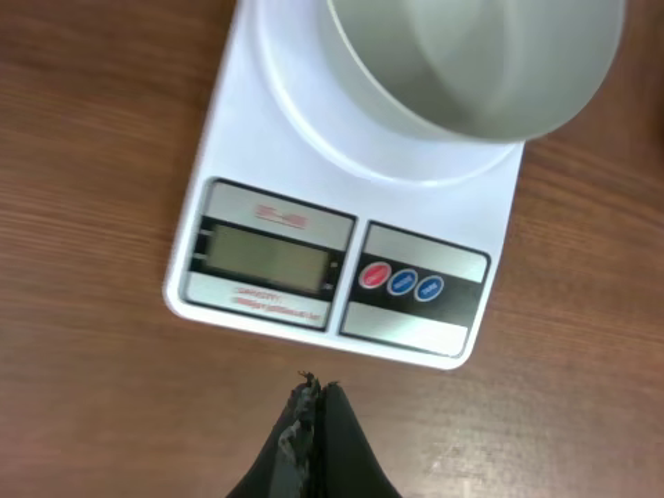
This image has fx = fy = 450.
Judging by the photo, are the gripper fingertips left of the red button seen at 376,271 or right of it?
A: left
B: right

A

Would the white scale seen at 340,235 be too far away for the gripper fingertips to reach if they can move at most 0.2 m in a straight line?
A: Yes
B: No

B

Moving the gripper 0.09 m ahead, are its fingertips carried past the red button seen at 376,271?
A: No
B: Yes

A

